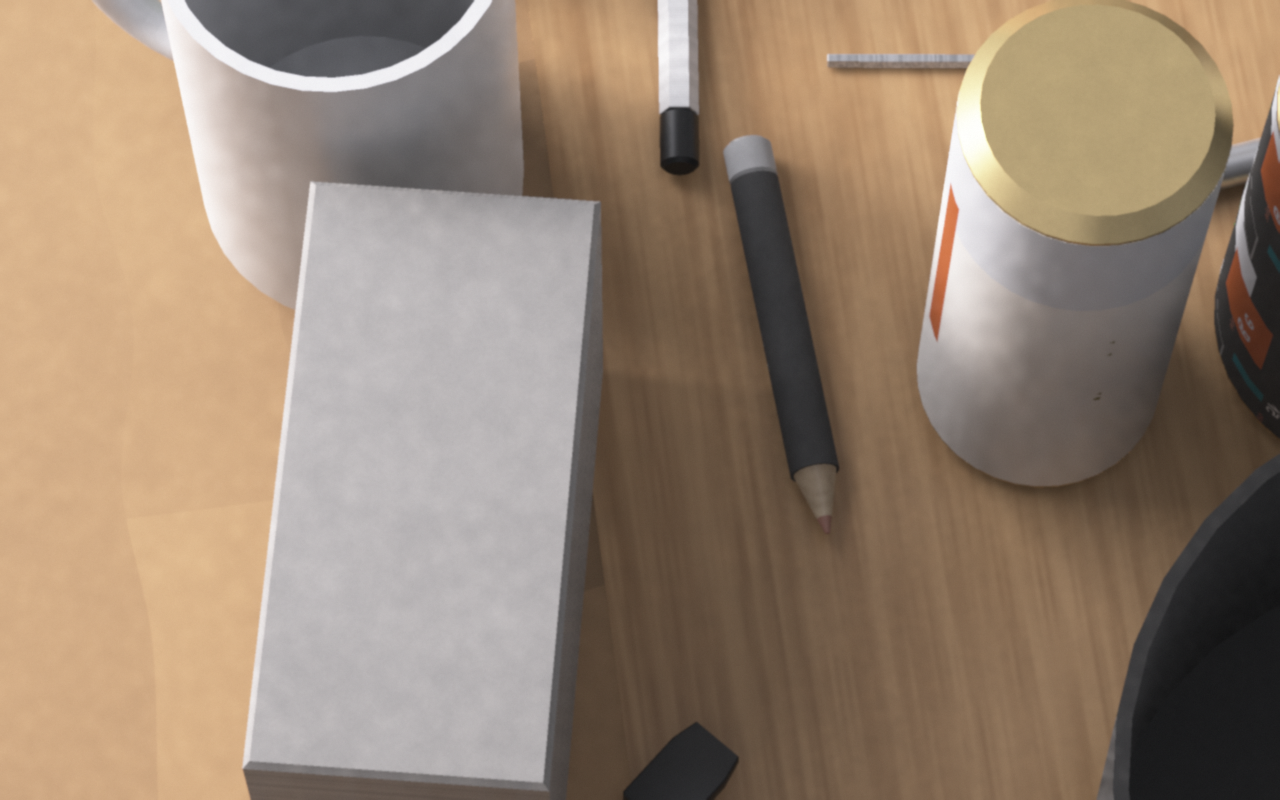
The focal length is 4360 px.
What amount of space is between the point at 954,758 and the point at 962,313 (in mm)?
101

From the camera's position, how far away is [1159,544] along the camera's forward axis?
0.942 meters

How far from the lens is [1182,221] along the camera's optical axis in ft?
2.719

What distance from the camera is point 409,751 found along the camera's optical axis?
2.725ft

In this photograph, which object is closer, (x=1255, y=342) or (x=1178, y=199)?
(x=1178, y=199)

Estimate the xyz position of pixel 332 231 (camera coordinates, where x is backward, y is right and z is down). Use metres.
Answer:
(-0.873, -0.062, -0.034)

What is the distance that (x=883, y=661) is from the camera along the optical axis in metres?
0.931

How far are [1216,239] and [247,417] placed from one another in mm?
218

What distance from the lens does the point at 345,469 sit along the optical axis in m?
0.853

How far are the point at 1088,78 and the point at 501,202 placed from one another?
4.82 inches

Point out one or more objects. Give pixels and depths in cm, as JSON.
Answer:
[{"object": "block", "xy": [430, 500], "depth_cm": 85.0}, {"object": "pen", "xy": [783, 322], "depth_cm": 95.0}]

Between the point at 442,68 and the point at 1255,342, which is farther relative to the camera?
the point at 1255,342

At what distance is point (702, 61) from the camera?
3.235 feet

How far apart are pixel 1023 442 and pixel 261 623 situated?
0.176 metres

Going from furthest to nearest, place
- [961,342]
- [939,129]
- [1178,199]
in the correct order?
1. [939,129]
2. [961,342]
3. [1178,199]

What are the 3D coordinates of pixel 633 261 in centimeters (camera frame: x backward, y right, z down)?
(-96.7, -0.1, -3.1)

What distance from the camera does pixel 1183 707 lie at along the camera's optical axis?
92.3cm

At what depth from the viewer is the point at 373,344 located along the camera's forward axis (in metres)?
0.863
